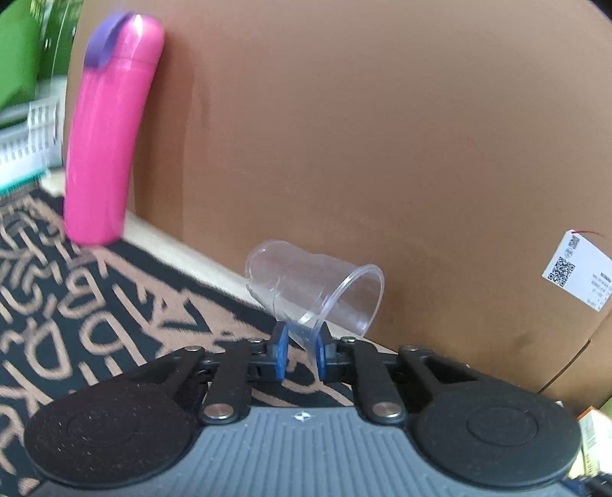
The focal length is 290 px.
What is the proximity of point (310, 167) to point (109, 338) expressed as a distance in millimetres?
175

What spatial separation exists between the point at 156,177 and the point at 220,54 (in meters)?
0.130

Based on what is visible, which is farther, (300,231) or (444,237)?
(300,231)

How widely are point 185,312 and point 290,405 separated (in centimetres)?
9.8

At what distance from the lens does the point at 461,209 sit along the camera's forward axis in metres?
0.150

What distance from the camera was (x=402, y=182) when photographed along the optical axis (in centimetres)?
15.8

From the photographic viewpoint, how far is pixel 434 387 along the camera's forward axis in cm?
6.5

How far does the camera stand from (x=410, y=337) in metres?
0.204

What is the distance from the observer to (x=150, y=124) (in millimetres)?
207

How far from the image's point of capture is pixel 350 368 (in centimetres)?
9.6

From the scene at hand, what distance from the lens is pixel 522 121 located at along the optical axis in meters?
0.109

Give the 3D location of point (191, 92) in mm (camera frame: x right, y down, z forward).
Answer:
(-87, -129, 179)

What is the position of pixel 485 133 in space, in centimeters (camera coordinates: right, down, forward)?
(10.5, -7.1, 12.4)

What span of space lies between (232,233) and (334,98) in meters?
0.133

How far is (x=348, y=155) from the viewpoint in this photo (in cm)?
16.3

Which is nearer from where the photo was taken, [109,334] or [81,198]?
[109,334]

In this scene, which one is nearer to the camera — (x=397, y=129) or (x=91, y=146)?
(x=397, y=129)
